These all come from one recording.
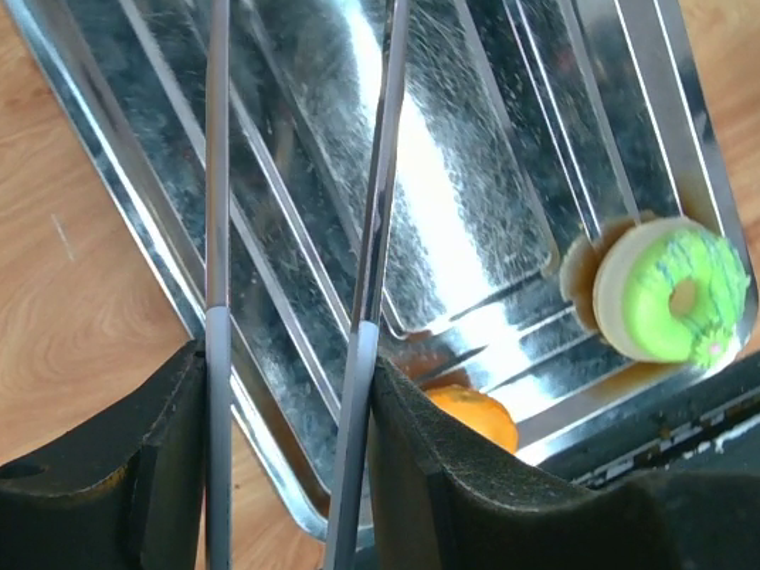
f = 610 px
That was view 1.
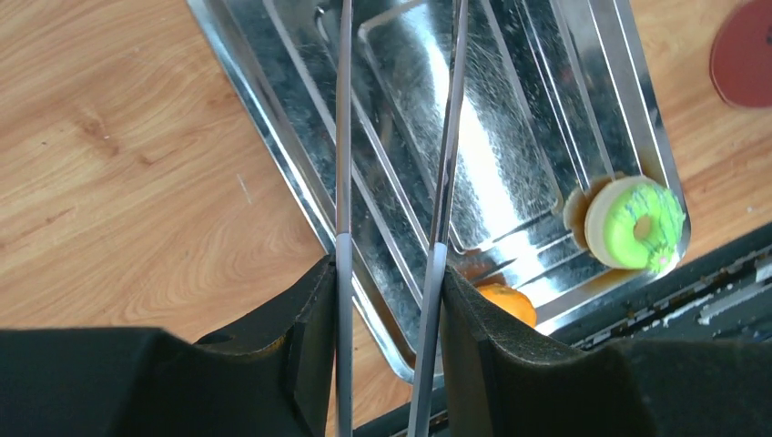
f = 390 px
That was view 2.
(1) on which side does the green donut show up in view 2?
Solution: right
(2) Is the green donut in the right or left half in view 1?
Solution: right
